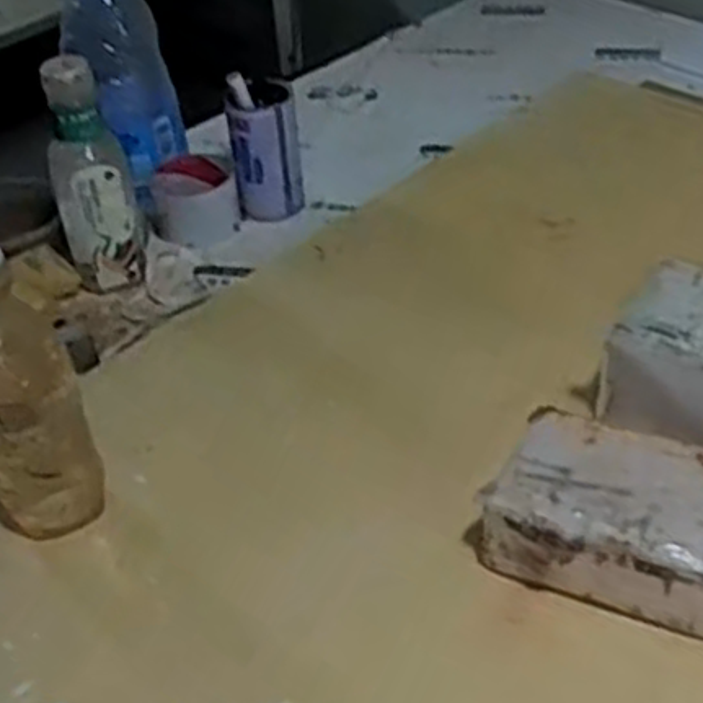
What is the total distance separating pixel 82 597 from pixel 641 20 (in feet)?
3.24

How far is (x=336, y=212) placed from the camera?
1.04 m

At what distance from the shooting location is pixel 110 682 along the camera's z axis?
64.8 cm

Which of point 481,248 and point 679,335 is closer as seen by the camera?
point 679,335

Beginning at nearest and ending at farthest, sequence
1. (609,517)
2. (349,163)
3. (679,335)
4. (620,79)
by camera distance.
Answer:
(609,517) < (679,335) < (349,163) < (620,79)

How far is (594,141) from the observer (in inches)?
45.01

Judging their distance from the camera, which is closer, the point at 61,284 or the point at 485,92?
the point at 61,284

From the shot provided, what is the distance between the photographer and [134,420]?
0.80 meters

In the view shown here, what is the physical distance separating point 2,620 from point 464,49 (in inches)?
34.69

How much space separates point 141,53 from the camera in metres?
1.00

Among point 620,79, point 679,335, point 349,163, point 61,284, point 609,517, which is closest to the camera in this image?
point 609,517

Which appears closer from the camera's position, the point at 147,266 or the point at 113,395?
the point at 113,395

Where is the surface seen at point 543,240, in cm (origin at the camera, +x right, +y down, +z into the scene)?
(17.4, -10.0, 101.6)

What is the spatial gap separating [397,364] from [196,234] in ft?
0.90

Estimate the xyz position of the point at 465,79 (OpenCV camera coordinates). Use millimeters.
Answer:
(126, -300, 1243)

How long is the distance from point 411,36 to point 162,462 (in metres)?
0.80

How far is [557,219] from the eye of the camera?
1044 millimetres

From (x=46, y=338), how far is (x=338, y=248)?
0.38 metres

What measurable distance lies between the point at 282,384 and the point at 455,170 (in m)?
0.38

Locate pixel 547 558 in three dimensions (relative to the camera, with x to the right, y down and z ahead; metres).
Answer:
(0.116, 0.123, 0.658)

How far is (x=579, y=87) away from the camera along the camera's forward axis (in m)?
1.22

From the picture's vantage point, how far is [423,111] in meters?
1.20

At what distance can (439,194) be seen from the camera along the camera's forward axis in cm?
107.3
